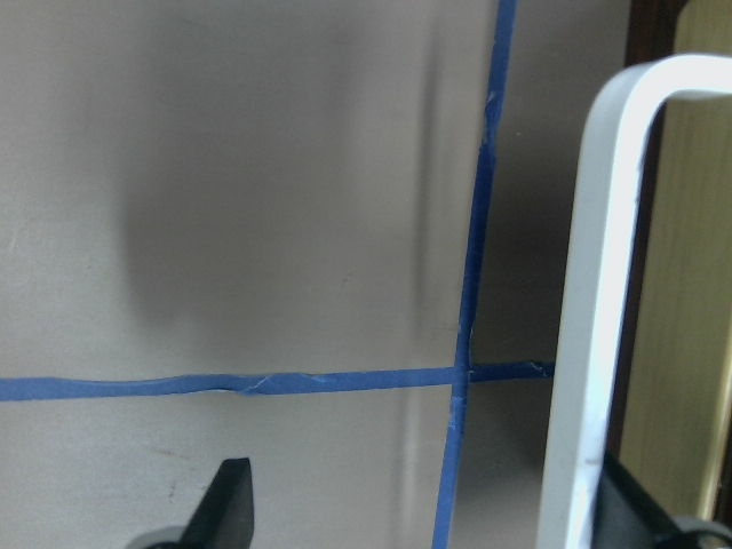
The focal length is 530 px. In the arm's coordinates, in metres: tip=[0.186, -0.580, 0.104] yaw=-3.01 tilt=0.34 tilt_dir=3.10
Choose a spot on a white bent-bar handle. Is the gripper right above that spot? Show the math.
White bent-bar handle: at (626, 105)
Where the gripper would land: (320, 356)
Gap right in the picture: about 0.053 m
Gap up in the picture: about 0.103 m
Picture right, in the arm's axes = (cos(yaw), sin(yaw)) = (cos(-3.01), sin(-3.01)) = (-0.991, -0.131)
Picture up, in the arm's axes = (-sin(yaw), cos(yaw)) = (0.131, -0.991)
Move = gap right * picture right + gap up * picture up = 0.053 * (-0.991, -0.131) + 0.103 * (0.131, -0.991) = (-0.039, -0.109) m
Goal = tip + move = (0.186, -0.580) + (-0.039, -0.109) = (0.147, -0.689) m
Length of the move = sqrt((-0.039)^2 + (-0.109)^2) = 0.116 m
Lined up (within 0.02 m)? 0.116 >= 0.02, so no
